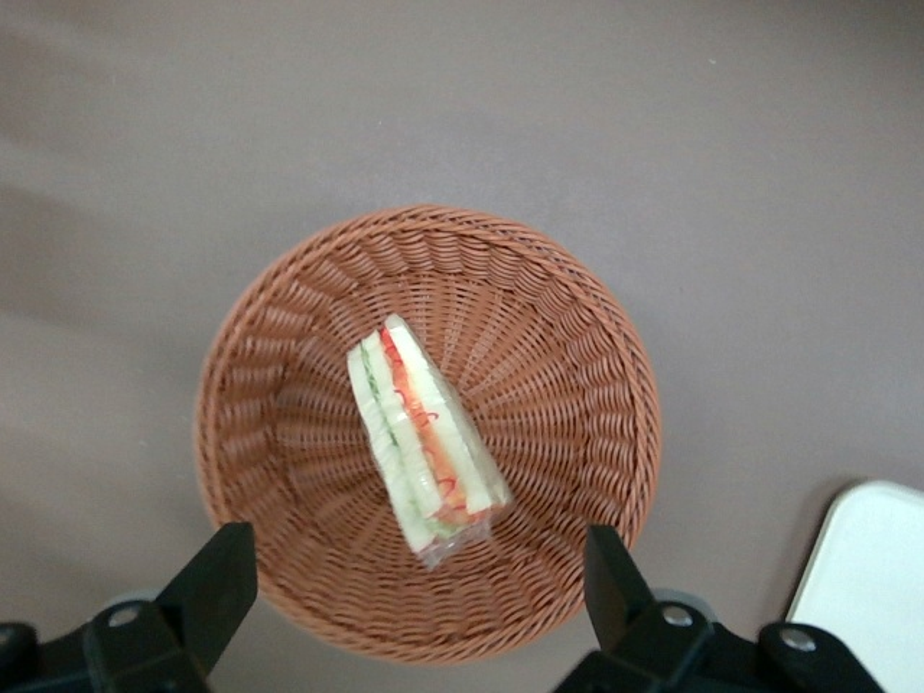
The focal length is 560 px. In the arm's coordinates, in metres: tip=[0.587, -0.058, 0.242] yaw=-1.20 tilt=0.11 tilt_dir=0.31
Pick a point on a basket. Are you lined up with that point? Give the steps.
Basket: at (578, 348)
Where the gripper would land: (440, 438)
Error right in the picture ≈ 0.091 m
Error up in the picture ≈ 0.044 m
Picture right, in the arm's axes = (cos(yaw), sin(yaw)) = (cos(-1.20), sin(-1.20)) = (0.362, -0.932)
Picture up, in the arm's axes = (-sin(yaw), cos(yaw)) = (0.932, 0.362)
Move = error right × picture right + error up × picture up = 0.091 × (0.362, -0.932) + 0.044 × (0.932, 0.362) = (0.074, -0.069) m
Target = tip + move = (0.587, -0.058) + (0.074, -0.069) = (0.661, -0.127) m
Distance to move = √(0.074² + (-0.069)²) = 0.101 m
Lined up (within 0.02 m)? 0.101 ≥ 0.02, so no
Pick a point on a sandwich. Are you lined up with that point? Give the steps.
Sandwich: at (423, 435)
Where the gripper would land: (440, 438)
Error right in the picture ≈ -0.009 m
Error up in the picture ≈ 0.001 m
Picture right, in the arm's axes = (cos(yaw), sin(yaw)) = (cos(-1.20), sin(-1.20)) = (0.362, -0.932)
Picture up, in the arm's axes = (-sin(yaw), cos(yaw)) = (0.932, 0.362)
Move = error right × picture right + error up × picture up = -0.009 × (0.362, -0.932) + 0.001 × (0.932, 0.362) = (-0.002, 0.009) m
Target = tip + move = (0.587, -0.058) + (-0.002, 0.009) = (0.585, -0.049) m
Distance to move = √((-0.002)² + 0.009²) = 0.009 m
Lined up (within 0.02 m)? 0.009 < 0.02, so yes
